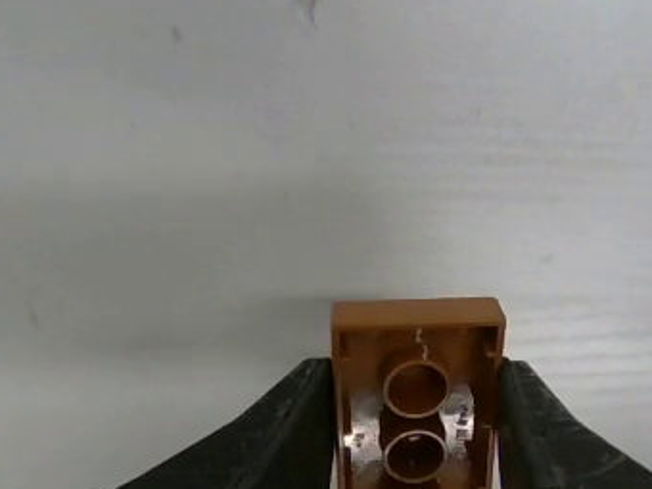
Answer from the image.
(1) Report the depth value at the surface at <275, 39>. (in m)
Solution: approx. 0.178 m
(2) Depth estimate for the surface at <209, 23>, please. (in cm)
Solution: approx. 17.8 cm
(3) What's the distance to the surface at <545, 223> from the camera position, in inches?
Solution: approx. 7.2 in
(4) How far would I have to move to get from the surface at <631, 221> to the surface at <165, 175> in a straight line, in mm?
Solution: approx. 115 mm
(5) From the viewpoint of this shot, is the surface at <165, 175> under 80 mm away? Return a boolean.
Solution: false
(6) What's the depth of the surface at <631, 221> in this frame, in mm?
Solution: approx. 182 mm
